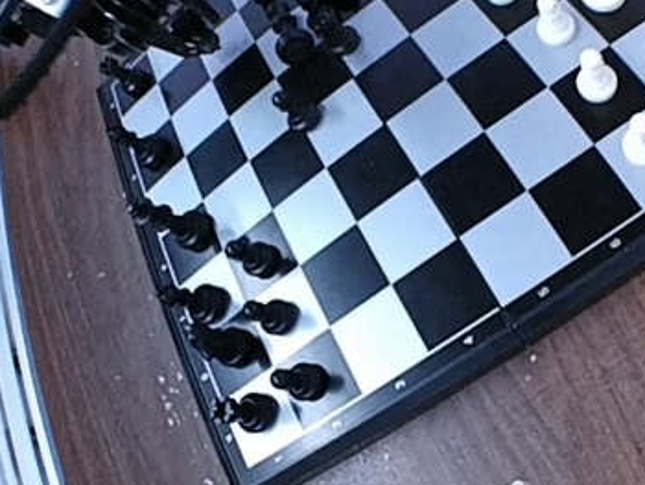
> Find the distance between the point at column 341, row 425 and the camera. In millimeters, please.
approximately 241 mm
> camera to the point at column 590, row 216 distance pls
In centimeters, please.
approximately 21.3 cm
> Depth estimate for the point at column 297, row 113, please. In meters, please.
approximately 0.282 m
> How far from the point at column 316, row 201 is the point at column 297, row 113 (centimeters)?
approximately 4.3 cm
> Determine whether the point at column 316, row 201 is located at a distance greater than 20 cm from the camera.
yes
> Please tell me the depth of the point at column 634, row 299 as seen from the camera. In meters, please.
approximately 0.212 m
